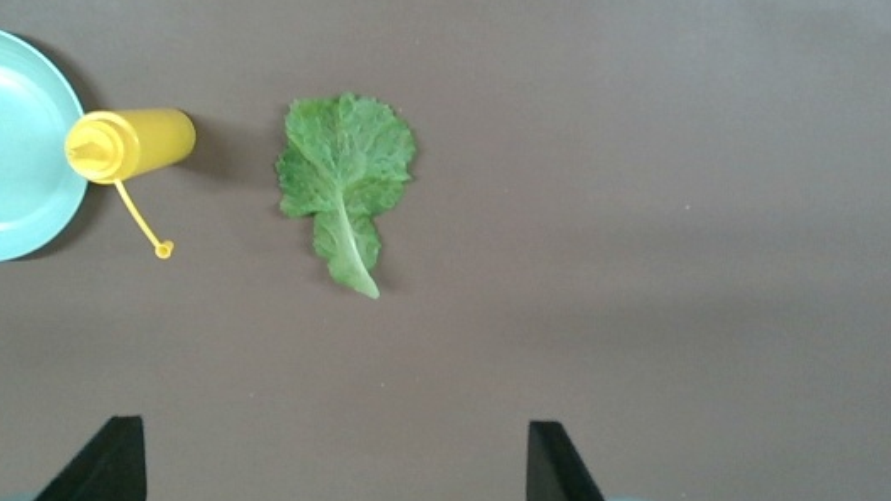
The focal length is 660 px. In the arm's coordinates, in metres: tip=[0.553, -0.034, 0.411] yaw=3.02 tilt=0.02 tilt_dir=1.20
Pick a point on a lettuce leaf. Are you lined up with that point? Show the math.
Lettuce leaf: at (341, 166)
Spot straight below the gripper: (371, 203)
Error right in the picture ≈ -0.024 m
Error up in the picture ≈ 0.033 m
Picture right, in the arm's axes = (cos(yaw), sin(yaw)) = (cos(3.02), sin(3.02)) = (-0.993, 0.121)
Picture up, in the arm's axes = (-sin(yaw), cos(yaw)) = (-0.121, -0.993)
Move = error right · picture right + error up · picture up = -0.024 · (-0.993, 0.121) + 0.033 · (-0.121, -0.993) = (0.020, -0.036) m
Target = tip + move = (0.553, -0.034) + (0.020, -0.036) = (0.573, -0.070) m
Distance to move = √(0.020² + (-0.036)²) = 0.041 m
Lined up (within 0.02 m)? 0.041 ≥ 0.02, so no
